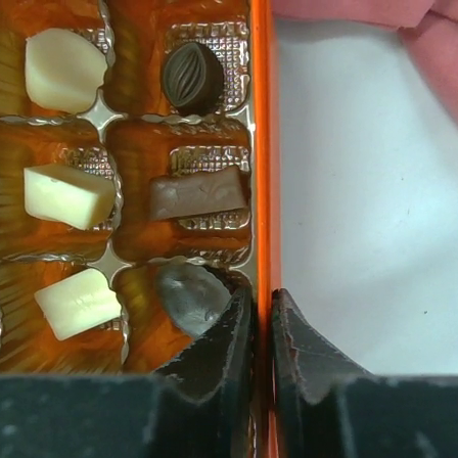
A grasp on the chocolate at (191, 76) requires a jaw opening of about one inch.
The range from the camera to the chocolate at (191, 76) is six inches.
